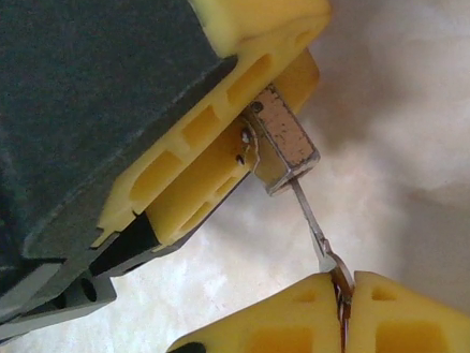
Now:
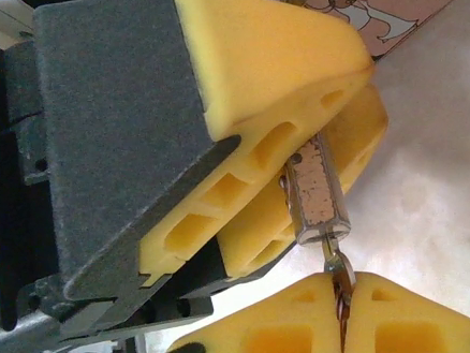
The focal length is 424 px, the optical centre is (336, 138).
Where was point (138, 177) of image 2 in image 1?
moved
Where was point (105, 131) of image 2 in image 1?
moved
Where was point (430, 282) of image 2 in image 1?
[372, 249]
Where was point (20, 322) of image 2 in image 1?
out of view
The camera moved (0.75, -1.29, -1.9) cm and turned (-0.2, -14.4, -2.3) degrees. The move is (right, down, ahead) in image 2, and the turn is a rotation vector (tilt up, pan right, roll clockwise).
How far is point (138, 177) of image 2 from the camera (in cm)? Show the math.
In image 1: it moved, so can't triangulate
Depth: about 7.0 cm
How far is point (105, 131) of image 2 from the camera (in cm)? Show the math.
In image 1: it moved, so can't triangulate
Depth: about 7.3 cm
